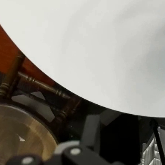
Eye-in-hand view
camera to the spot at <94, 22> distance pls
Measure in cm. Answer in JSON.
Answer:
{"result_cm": 46.2}
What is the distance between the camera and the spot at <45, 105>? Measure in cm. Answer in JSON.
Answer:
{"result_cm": 142.9}
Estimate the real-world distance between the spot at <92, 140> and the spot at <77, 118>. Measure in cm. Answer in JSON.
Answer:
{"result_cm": 143.8}
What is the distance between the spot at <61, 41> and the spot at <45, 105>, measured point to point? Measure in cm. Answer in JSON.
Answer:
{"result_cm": 96.1}
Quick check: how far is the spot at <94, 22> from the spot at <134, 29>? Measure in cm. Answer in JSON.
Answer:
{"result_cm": 7.1}
